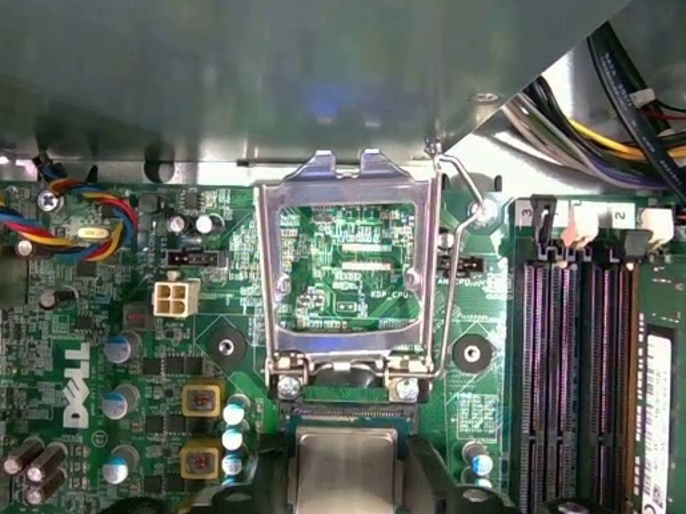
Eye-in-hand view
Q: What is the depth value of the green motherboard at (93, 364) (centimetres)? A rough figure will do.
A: The green motherboard at (93, 364) sits about 16 cm away.
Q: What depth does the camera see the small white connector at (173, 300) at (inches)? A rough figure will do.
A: Looks like 6 in.
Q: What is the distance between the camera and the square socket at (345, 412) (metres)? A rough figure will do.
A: I'd estimate 0.16 m.
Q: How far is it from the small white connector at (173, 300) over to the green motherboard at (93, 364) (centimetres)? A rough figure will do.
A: Around 4 cm, point to point.
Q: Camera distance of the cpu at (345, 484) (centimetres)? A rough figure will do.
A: I'd estimate 15 cm.
